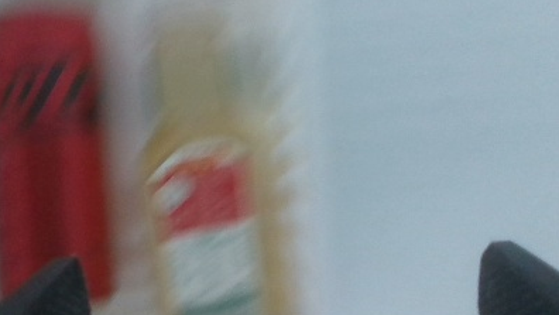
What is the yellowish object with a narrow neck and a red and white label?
It is a bottle.
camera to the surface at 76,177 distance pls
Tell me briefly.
About 278 mm from the camera.
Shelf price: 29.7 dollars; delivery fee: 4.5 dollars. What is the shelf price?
The shelf price is 29.7 dollars.
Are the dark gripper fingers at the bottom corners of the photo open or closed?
Open, spread apart
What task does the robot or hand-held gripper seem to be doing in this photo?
It seems to be approaching the items on a pale surface, perhaps to pick one up.
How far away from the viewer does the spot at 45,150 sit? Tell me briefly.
Close to 274 mm.
